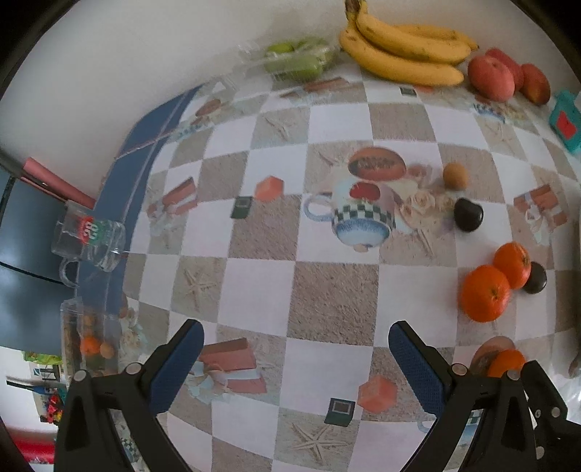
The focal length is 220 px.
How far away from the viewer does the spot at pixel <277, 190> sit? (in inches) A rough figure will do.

I'd say 8 inches.

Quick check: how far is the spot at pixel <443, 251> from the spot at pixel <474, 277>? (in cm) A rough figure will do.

Roughly 4 centimeters in a straight line.

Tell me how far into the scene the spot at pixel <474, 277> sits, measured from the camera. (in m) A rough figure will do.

0.12 meters from the camera.

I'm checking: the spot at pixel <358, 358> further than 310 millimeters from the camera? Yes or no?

no

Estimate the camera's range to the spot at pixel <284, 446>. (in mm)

It's about 141 millimeters away.

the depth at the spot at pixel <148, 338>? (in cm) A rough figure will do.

About 21 centimeters from the camera.

